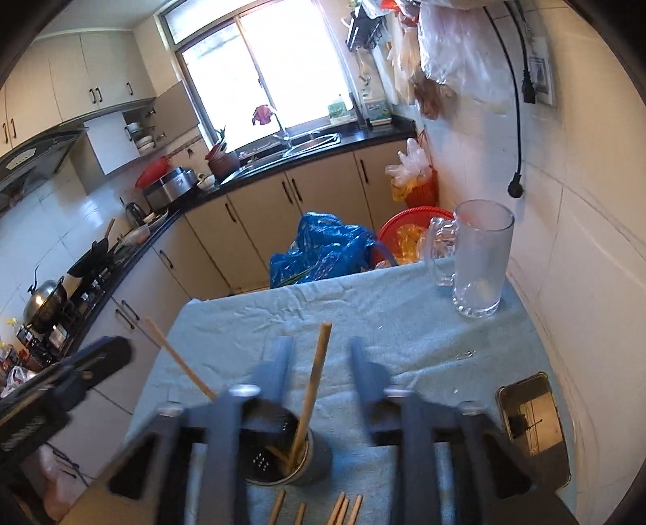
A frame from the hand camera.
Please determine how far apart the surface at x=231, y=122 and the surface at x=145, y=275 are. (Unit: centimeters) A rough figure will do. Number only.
129
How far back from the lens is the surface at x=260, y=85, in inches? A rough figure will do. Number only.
52
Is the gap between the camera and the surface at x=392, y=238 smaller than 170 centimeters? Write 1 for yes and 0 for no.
1
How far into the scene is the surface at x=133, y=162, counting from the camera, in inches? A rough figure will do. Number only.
52
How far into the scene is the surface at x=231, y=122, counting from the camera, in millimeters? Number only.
1525
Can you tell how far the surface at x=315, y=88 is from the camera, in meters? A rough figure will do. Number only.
1.34
